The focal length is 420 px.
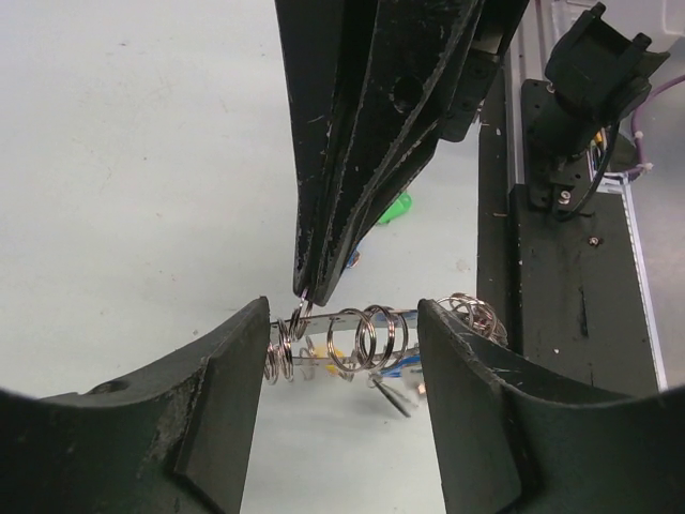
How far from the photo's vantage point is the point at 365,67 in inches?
4.44

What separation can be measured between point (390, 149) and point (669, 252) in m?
0.45

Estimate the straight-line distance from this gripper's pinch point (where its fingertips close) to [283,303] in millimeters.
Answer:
241

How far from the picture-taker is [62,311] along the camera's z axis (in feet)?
1.21

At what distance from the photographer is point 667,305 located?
40.2cm

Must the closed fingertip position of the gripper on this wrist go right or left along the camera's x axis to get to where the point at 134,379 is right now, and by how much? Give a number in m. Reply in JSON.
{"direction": "left", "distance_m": 0.039}

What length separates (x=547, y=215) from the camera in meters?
0.44

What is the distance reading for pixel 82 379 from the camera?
34.3 centimetres

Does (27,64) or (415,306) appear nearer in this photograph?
(415,306)

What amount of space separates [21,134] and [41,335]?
249 millimetres

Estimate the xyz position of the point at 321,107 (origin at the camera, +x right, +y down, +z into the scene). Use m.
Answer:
(-0.007, -0.043, 0.117)

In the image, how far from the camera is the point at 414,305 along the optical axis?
390 mm

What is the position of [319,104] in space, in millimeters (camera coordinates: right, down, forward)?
(-7, -44, 117)

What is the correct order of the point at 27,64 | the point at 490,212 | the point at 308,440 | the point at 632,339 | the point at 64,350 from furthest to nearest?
the point at 27,64 → the point at 490,212 → the point at 632,339 → the point at 64,350 → the point at 308,440

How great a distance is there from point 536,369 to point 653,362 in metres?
0.38

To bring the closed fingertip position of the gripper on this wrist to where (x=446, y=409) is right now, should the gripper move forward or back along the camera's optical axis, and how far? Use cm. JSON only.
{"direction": "back", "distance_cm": 4.0}

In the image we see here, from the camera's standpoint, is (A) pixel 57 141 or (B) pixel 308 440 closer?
(B) pixel 308 440

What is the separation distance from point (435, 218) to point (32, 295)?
390 millimetres

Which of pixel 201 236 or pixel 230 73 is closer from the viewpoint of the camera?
pixel 201 236

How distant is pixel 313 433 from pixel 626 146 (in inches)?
18.97

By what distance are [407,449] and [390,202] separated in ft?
0.80

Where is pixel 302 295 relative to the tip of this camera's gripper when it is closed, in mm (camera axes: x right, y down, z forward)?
(-14, -5, 5)

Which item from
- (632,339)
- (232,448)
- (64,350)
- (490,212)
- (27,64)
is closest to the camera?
(232,448)

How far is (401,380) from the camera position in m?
0.35

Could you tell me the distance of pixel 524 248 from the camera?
0.42 metres

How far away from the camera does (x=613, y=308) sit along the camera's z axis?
39.4 cm

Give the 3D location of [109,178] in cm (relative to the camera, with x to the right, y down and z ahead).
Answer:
(-25.1, -8.7, 44.0)
